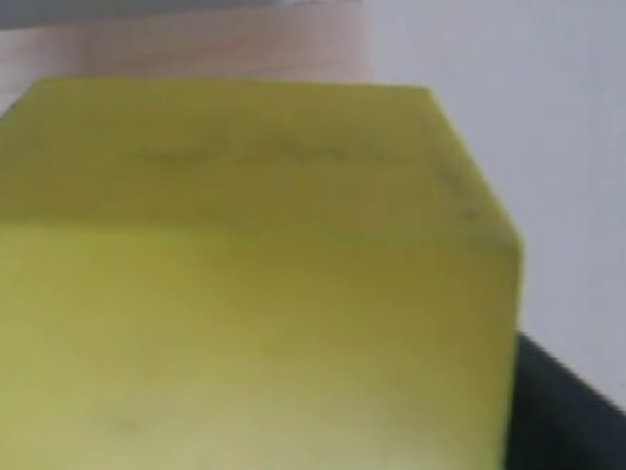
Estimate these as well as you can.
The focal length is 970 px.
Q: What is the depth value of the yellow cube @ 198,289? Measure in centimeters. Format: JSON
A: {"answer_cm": 8.0}
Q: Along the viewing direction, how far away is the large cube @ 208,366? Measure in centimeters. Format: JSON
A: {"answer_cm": 8.2}
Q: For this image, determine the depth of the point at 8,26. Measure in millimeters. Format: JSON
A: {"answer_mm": 246}
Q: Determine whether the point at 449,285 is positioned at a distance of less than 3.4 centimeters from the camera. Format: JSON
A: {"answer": false}
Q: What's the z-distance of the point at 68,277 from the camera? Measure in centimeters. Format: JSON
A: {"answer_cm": 7.9}
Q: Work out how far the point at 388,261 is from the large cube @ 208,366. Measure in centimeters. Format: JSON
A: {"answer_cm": 1.7}
